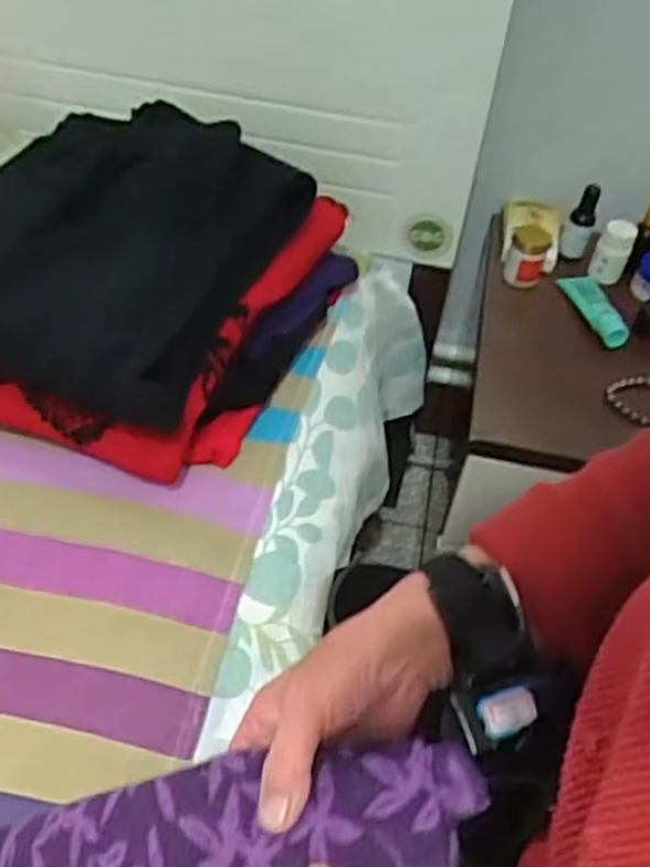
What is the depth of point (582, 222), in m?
0.96
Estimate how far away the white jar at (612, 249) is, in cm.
96.2
